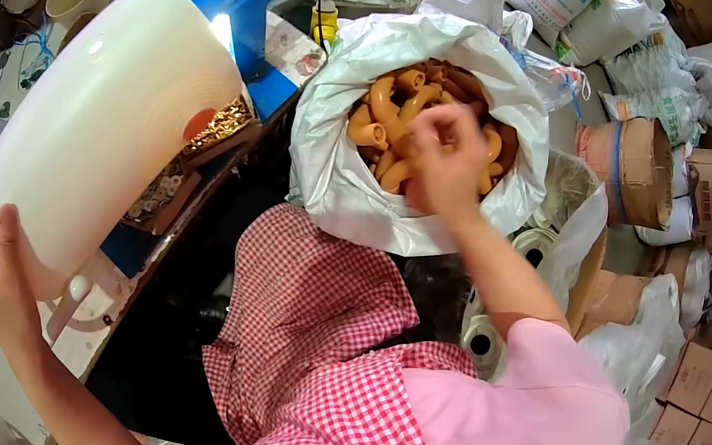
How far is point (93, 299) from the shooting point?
1.082 feet

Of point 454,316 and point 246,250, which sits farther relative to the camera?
point 454,316

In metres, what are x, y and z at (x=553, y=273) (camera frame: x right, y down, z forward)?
(0.490, 0.120, 0.659)

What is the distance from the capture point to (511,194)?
0.461 meters

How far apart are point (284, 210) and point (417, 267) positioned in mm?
363

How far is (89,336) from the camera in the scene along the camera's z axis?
0.326 m

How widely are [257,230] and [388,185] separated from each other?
22.0 centimetres

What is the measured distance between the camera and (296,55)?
406mm

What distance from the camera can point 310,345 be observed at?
1.442 feet

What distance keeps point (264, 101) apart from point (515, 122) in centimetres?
35.8

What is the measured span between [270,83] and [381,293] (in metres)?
0.347

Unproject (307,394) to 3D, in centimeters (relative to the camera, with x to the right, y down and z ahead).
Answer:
(-4.6, 18.0, 29.1)

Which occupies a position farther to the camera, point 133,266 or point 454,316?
point 454,316

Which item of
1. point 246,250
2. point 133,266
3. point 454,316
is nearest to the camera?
point 133,266

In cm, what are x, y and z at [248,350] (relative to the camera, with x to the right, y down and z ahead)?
(-17.7, 21.8, 47.9)

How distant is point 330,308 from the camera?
478 mm

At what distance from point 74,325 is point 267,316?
1.109 feet

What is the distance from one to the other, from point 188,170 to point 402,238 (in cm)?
31.3

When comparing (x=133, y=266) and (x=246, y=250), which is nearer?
(x=133, y=266)

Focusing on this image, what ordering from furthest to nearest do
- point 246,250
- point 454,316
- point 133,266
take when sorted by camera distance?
point 454,316 → point 246,250 → point 133,266

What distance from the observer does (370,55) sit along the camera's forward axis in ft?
1.094

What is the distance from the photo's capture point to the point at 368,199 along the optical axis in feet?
1.561

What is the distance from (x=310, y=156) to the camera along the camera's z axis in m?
0.377
